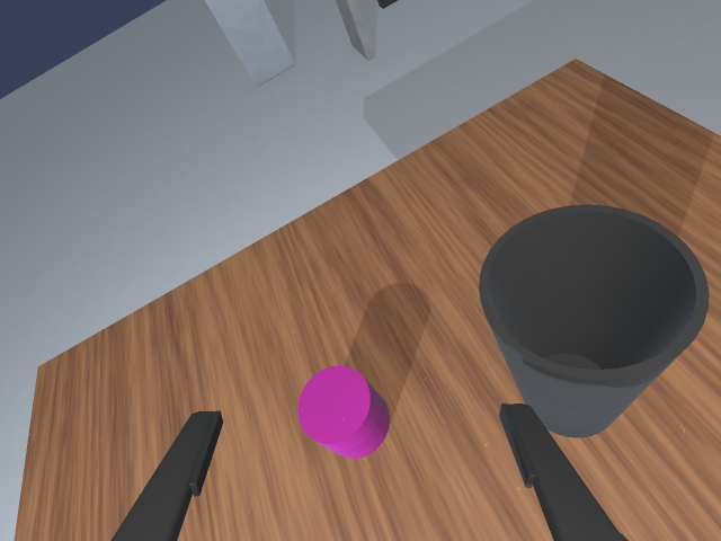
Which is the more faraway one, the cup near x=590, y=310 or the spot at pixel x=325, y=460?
the spot at pixel x=325, y=460
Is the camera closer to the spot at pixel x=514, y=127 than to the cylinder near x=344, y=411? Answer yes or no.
no
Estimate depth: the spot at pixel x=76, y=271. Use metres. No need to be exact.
1.88m
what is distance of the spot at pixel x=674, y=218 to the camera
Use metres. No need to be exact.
0.26m
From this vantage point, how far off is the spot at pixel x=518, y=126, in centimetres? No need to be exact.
34cm
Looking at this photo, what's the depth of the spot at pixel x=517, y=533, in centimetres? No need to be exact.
20cm
